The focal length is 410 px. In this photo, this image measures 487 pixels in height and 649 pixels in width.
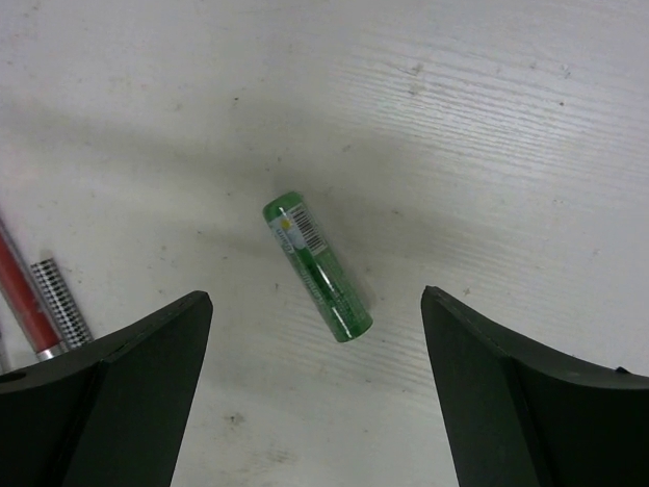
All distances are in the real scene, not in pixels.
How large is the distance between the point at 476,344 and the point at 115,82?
184 millimetres

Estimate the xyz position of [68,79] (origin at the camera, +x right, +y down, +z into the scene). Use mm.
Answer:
(-117, -75, 187)

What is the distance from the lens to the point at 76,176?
0.647 feet

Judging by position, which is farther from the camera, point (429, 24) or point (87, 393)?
point (429, 24)

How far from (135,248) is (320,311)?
9.7 cm

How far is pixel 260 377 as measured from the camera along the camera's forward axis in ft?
0.680

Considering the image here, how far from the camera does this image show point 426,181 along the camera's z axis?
0.568 ft

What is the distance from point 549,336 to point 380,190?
0.327ft

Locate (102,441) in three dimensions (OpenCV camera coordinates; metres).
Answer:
(-0.043, 0.038, 0.079)

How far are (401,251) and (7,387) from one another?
144 millimetres

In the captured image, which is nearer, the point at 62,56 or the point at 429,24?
the point at 429,24

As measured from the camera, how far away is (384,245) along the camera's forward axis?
18.2cm

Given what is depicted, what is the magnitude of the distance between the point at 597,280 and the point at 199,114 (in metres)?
0.186

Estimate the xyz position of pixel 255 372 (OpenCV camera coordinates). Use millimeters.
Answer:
(-35, 65, 207)

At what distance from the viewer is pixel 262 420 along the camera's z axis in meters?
0.213

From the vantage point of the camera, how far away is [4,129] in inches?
7.77

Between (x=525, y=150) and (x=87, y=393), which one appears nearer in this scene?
(x=87, y=393)

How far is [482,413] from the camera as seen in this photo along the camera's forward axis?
0.299ft

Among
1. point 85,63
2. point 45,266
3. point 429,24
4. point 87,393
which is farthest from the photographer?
point 45,266

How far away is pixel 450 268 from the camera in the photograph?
0.180 m

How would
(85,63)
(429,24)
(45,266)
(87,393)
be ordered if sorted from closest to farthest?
(87,393) < (429,24) < (85,63) < (45,266)

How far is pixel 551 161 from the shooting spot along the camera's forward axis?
164mm
